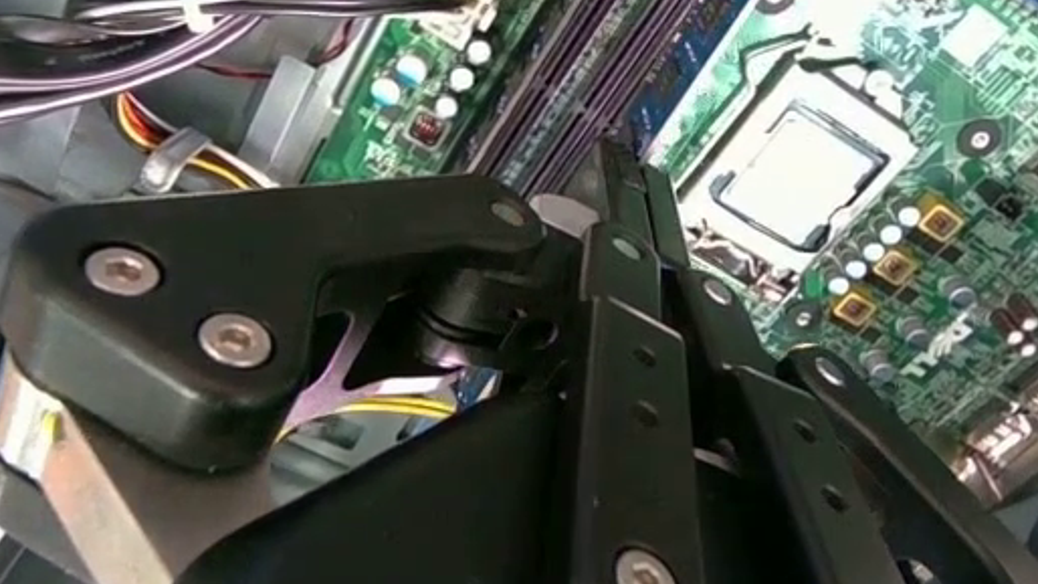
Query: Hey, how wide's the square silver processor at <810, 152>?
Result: 5.5 cm wide.
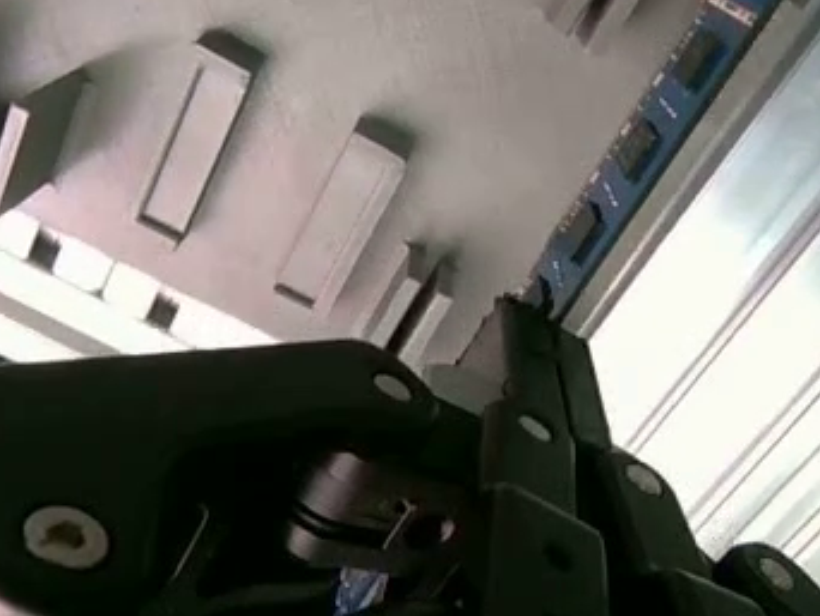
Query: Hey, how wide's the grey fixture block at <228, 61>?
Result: 1.5 cm wide.
